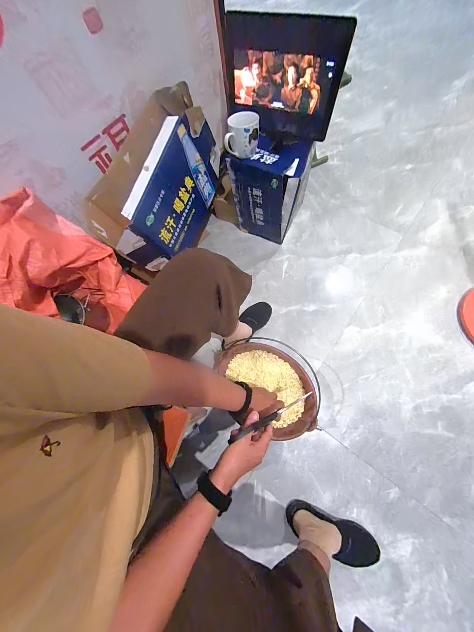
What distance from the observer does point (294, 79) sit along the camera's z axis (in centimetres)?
57.6

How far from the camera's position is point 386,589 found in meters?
0.576

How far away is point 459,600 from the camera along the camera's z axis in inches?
22.18

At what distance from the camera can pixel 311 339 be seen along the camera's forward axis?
78.5 cm

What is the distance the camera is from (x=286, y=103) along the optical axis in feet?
2.046

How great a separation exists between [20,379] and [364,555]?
87.7 centimetres

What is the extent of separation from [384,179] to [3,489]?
54.64 inches

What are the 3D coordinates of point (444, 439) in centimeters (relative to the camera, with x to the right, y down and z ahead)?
(62.6, 37.3, 66.4)

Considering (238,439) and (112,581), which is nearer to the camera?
(112,581)

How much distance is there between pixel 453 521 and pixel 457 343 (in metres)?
0.520

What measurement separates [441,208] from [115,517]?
4.543ft

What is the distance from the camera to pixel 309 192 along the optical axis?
3.301 feet

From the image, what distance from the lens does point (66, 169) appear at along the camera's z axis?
0.541 meters

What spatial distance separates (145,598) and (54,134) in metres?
0.834

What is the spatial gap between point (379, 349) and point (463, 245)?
0.563 meters

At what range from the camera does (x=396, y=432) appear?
683 millimetres

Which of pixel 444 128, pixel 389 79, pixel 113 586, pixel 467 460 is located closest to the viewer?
pixel 113 586

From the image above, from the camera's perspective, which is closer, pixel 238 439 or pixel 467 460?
pixel 238 439

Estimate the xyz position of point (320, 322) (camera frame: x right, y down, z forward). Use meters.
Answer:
(0.303, 0.022, 0.803)

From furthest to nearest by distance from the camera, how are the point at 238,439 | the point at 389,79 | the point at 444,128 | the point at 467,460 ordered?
the point at 389,79 > the point at 444,128 > the point at 467,460 > the point at 238,439

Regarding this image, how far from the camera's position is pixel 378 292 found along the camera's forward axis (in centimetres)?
82.8

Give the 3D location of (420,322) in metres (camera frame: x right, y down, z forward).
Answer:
(0.657, 0.023, 0.789)

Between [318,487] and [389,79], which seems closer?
[318,487]
